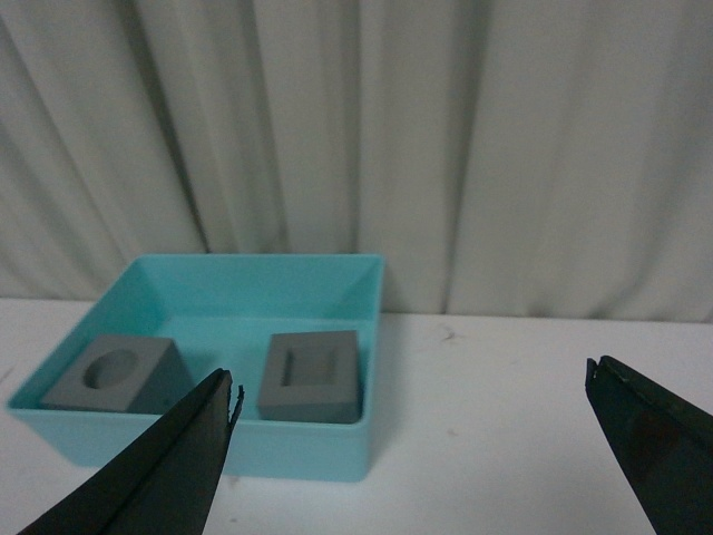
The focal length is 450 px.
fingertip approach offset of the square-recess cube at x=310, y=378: 23.8 centimetres.
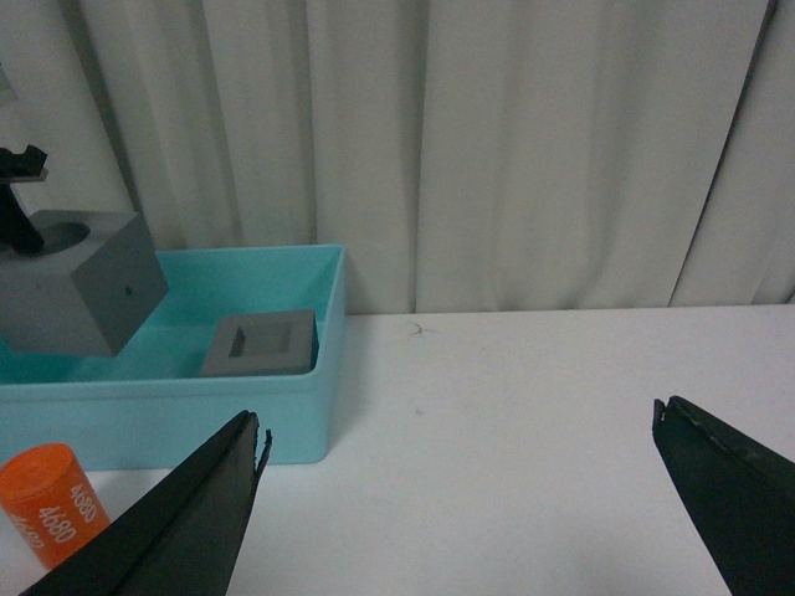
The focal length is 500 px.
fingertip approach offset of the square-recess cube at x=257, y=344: 29.7 centimetres.
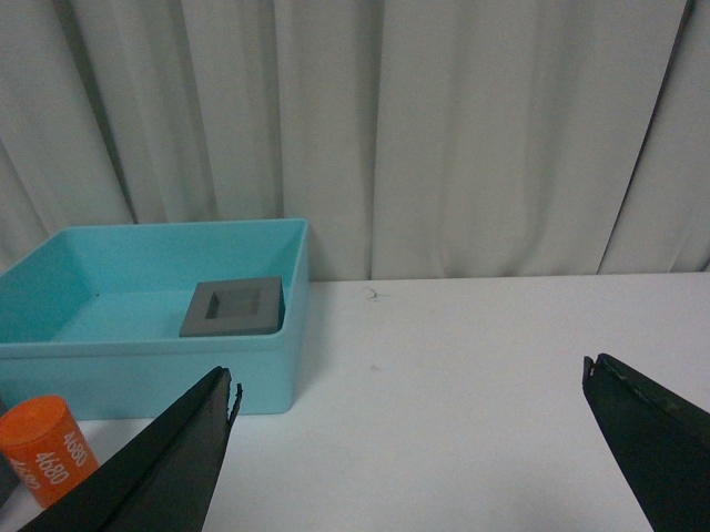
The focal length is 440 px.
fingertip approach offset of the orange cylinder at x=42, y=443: 13.1 centimetres.
